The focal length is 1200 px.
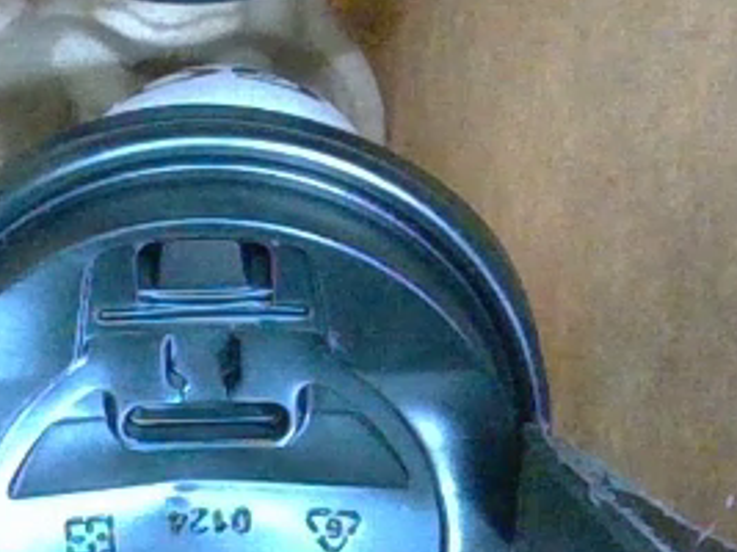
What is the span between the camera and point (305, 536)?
0.144 m

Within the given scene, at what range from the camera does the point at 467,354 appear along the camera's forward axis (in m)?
0.139

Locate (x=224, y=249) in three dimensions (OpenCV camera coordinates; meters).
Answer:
(-0.017, -0.003, 0.136)

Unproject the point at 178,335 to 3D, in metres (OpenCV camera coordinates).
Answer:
(-0.022, 0.007, 0.134)

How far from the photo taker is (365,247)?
0.445 feet

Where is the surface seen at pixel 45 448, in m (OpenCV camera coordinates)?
(-0.038, 0.020, 0.136)

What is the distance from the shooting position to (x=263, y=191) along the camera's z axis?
0.137m

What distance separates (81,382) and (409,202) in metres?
0.043

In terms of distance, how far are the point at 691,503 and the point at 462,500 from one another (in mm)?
38

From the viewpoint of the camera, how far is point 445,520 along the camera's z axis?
0.145 meters

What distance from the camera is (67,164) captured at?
13.7cm

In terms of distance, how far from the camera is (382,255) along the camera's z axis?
13.6 centimetres

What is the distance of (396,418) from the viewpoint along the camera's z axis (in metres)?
0.140

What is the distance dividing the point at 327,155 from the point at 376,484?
0.039 meters

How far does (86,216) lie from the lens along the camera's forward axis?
13.3 cm
